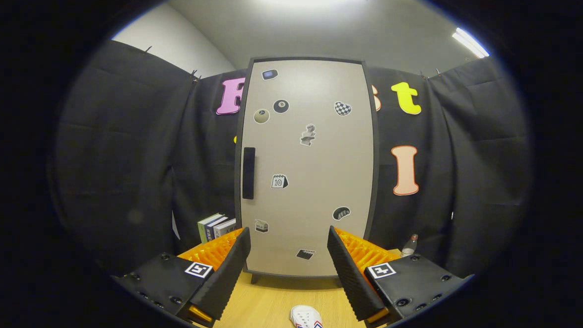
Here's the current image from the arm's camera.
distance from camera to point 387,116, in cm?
About 75 cm.
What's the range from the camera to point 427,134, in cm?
About 69 cm.
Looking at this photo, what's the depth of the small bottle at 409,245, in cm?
About 50 cm.
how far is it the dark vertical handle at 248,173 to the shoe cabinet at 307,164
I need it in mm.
About 151 mm.
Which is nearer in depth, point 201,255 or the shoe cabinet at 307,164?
Point 201,255.
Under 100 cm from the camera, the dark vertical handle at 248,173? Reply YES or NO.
YES.
